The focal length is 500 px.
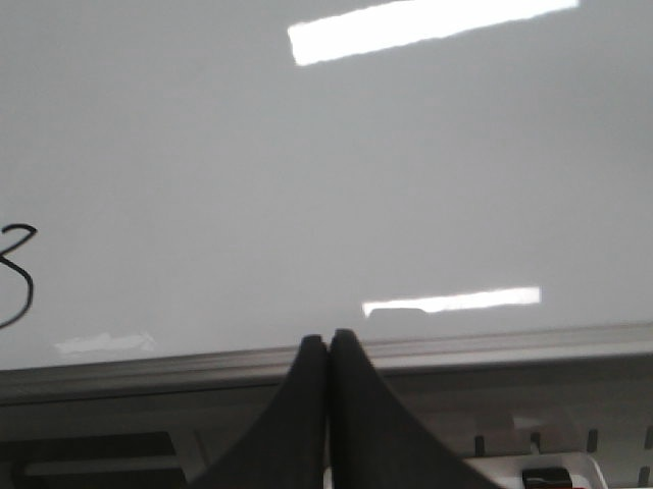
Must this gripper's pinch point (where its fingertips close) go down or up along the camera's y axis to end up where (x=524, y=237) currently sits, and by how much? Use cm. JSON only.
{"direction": "up", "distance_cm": 2.9}

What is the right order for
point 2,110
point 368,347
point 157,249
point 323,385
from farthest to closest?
point 2,110, point 157,249, point 368,347, point 323,385

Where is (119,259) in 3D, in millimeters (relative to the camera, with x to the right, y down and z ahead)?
(-141, 17, 336)

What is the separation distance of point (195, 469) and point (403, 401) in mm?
185

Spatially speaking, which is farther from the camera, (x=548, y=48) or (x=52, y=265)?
(x=52, y=265)

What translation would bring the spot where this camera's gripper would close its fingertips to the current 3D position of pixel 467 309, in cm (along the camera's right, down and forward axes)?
(8.1, 1.3, 18.1)

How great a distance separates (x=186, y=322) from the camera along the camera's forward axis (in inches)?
12.70

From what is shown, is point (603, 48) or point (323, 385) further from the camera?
point (603, 48)

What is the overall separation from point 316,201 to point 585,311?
0.171 metres

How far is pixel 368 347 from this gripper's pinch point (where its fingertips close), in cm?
18.8

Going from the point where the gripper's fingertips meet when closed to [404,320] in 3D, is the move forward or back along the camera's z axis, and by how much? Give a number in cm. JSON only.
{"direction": "forward", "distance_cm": 18.5}

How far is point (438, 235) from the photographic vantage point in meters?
0.307

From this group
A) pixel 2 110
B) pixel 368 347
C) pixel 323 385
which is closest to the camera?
pixel 323 385

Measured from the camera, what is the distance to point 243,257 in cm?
32.3

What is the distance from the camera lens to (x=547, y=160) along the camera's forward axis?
0.999 ft

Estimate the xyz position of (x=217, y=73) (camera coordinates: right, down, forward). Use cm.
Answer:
(-7.7, -11.0, 34.4)

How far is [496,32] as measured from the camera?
32.0 centimetres

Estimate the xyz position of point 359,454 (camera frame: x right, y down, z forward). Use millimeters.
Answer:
(4, 30, 69)

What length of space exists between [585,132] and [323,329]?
0.650 ft

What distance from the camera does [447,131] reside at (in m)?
0.316

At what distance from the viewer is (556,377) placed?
0.980ft

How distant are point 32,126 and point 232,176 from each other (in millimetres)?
155

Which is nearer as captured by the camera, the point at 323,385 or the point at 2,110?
the point at 323,385

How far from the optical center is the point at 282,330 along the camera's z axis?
312 mm

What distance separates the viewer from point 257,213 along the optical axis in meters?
0.326

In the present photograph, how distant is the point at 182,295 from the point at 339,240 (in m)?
0.109

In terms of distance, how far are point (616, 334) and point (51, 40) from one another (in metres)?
0.424
